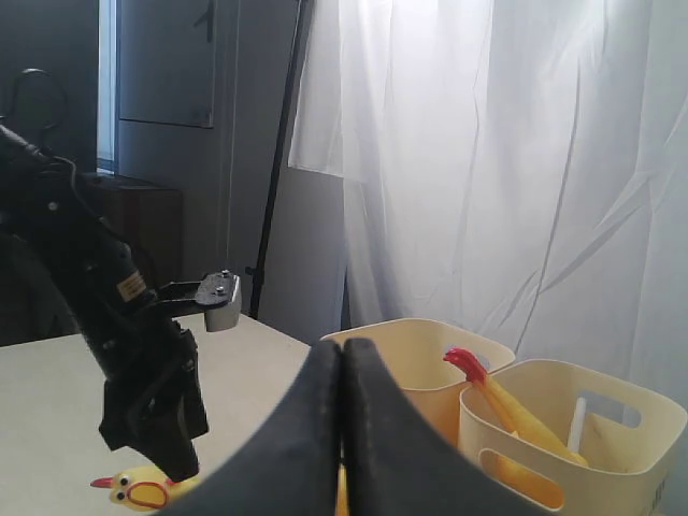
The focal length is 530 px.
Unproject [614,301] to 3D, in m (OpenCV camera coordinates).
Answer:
(0.394, 0.095, 0.774)

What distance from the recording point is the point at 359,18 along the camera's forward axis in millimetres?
1171

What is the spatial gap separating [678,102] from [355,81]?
2.192 feet

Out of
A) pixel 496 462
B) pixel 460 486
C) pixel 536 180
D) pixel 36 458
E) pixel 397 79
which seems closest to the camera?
pixel 460 486

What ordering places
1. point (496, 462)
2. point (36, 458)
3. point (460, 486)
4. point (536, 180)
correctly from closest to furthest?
point (460, 486) → point (496, 462) → point (36, 458) → point (536, 180)

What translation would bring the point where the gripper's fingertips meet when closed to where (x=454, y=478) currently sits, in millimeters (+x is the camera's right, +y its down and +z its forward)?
(14, -2, -54)

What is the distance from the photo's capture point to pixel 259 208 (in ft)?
5.579

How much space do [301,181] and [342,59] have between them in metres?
0.398

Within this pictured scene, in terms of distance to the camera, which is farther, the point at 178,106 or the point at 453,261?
the point at 178,106

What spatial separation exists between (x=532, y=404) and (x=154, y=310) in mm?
484

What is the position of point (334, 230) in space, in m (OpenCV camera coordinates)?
(-0.020, -0.015, 1.426)

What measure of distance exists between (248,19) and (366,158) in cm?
78.2

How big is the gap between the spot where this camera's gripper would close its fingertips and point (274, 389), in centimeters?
74.7

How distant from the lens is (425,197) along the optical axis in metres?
1.037

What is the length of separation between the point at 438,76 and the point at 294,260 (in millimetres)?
748

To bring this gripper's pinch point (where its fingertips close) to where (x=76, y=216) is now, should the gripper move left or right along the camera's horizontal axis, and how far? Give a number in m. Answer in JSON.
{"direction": "left", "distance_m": 0.176}

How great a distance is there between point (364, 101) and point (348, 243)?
347 millimetres

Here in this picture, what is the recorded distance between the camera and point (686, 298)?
707mm

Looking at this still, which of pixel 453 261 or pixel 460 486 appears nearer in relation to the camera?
pixel 460 486

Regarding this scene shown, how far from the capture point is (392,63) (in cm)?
109.3

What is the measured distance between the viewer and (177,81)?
203.4 cm

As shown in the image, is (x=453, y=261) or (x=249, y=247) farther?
(x=249, y=247)

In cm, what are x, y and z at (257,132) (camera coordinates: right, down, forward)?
(-27.0, -32.9, 168.7)

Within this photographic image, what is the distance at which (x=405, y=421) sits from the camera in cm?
8.2

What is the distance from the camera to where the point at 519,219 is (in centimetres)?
87.9

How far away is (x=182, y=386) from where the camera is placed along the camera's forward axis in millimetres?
402

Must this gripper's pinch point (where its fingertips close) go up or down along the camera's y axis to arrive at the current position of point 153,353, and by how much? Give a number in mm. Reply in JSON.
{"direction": "down", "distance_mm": 53}
